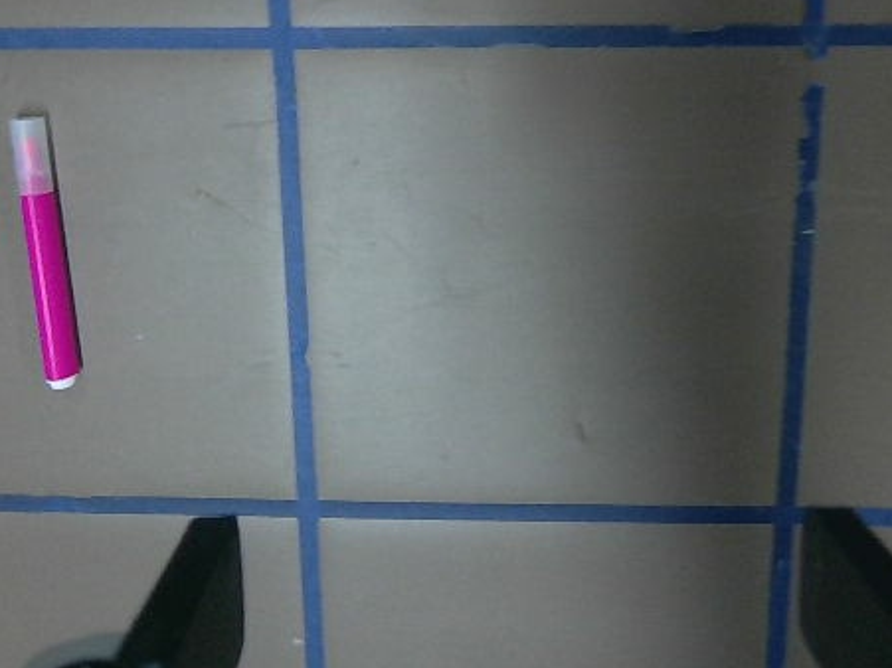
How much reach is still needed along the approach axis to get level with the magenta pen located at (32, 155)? 11.0 inches
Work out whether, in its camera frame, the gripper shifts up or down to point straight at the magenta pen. up
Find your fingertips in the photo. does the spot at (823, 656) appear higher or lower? lower
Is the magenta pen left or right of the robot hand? left
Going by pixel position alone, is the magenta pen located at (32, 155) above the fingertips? yes
